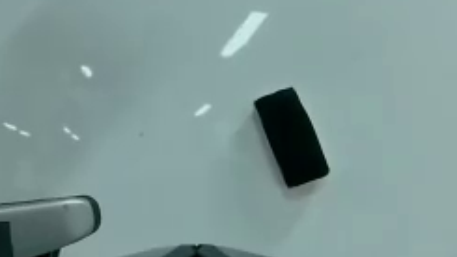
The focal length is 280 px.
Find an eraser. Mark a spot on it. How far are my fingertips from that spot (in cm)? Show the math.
Where the fingertips would meet: at (187, 251), depth ≈ 10.7 cm
Eraser: at (291, 135), depth ≈ 30.6 cm
Forward = object depth − fingertip depth = 30.6 − 10.7 = 19.9 cm
Right of the fingertips ≈ 10.4 cm
Down from the fingertips ≈ -3.6 cm
Straight-line distance = √(forward² + right² + down²) = √(19.9² + 10.4² + (-3.6)²) = 22.7 cm
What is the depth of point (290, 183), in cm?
30.3
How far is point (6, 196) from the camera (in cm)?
37.1
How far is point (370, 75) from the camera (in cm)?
32.3
